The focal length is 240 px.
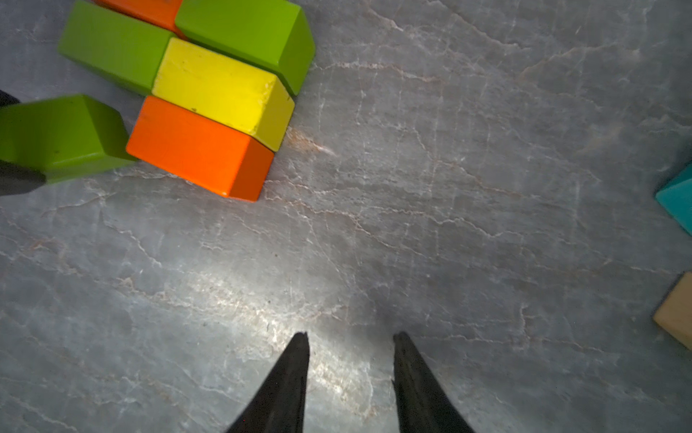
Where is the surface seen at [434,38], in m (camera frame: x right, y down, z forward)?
(0.051, -0.093, 0.141)

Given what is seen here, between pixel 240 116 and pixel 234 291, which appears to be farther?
pixel 234 291

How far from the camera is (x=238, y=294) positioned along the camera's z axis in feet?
0.465

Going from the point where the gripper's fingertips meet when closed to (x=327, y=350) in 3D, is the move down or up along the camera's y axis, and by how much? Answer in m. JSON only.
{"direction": "down", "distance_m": 0.022}

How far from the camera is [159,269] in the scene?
147 mm

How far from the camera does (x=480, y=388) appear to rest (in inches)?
4.99

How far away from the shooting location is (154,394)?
0.142m

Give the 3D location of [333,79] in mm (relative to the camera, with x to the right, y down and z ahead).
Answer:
(-8, -73, 145)

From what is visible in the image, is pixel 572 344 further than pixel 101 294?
No

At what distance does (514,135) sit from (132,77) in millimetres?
203

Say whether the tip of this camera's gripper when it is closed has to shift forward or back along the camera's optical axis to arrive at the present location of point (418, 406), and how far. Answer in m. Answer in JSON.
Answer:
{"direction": "back", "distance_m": 0.032}

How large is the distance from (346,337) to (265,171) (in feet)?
0.324

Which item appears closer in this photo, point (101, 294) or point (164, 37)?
point (164, 37)

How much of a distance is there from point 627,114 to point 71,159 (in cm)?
29.0

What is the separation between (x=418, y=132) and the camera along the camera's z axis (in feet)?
0.454

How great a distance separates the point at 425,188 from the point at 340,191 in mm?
48

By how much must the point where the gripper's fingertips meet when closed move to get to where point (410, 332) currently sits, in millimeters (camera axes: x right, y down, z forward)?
(34, 11, 36)

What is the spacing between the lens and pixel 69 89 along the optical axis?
6.37 inches

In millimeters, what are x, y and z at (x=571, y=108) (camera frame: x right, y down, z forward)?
(123, -52, 132)

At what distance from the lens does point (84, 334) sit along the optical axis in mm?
149

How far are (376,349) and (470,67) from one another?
0.513ft

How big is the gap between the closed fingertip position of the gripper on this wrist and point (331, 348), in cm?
4.6

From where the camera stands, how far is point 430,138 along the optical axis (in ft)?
0.451

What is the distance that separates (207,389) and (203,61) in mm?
166

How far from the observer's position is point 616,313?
123 millimetres
